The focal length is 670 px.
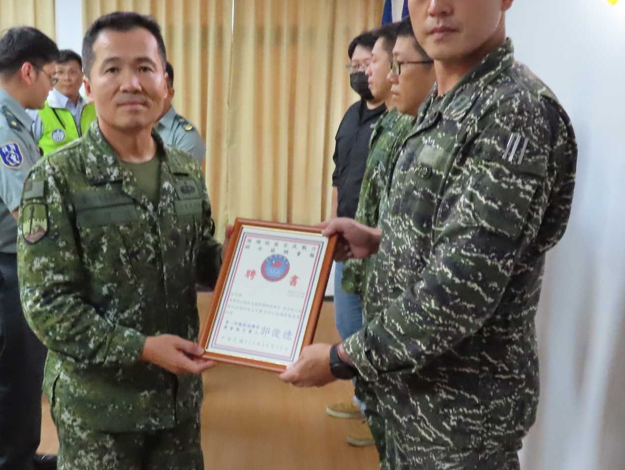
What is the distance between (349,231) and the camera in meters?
1.48

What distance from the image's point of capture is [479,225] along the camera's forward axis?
40.7 inches

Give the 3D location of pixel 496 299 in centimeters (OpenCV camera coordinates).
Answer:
(29, 10, 107)

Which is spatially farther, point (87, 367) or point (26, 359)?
point (26, 359)

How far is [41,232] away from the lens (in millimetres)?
1273

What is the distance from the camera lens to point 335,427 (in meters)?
2.93

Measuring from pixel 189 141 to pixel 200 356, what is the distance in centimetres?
191

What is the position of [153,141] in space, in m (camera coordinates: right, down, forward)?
(-0.36, -0.21, 1.50)

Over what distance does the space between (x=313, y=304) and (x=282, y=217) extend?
378 centimetres

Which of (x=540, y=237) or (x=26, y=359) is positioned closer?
(x=540, y=237)

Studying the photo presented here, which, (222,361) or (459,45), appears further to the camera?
(222,361)

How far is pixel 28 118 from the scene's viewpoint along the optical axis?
2.39 metres

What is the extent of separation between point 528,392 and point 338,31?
411 cm

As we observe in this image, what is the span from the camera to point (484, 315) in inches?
42.3

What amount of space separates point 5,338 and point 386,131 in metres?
1.47

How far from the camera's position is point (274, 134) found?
506 centimetres

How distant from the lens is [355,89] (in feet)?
9.56

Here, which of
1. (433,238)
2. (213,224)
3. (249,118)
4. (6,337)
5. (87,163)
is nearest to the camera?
(433,238)

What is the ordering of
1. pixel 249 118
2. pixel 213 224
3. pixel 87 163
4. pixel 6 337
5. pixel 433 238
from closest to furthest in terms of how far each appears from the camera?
1. pixel 433 238
2. pixel 87 163
3. pixel 213 224
4. pixel 6 337
5. pixel 249 118

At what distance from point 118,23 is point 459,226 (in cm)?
83

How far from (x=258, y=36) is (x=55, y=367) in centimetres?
393

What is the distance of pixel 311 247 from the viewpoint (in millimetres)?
1462

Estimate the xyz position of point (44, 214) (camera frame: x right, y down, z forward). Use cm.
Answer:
(-52, -4, 128)
